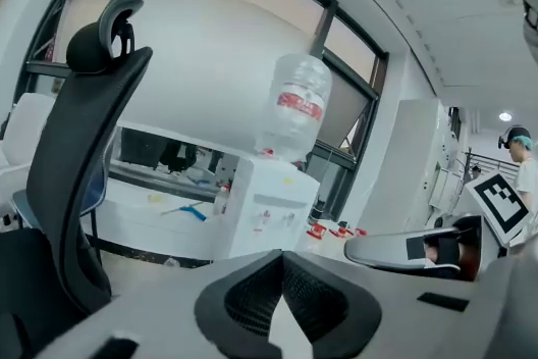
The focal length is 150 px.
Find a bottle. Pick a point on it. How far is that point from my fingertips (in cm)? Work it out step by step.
Where the fingertips would meet: at (292, 245), depth ≈ 11.0 cm
Bottle: at (293, 114), depth ≈ 55.9 cm
Forward = object depth − fingertip depth = 55.9 − 11.0 = 44.9 cm
Right of the fingertips ≈ 3.8 cm
Down from the fingertips ≈ -28.3 cm
Total distance = √(forward² + right² + down²) = √(44.9² + 3.8² + (-28.3)²) = 53.2 cm
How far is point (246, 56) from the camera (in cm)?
98.9
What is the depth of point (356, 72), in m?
1.31
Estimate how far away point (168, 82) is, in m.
0.84
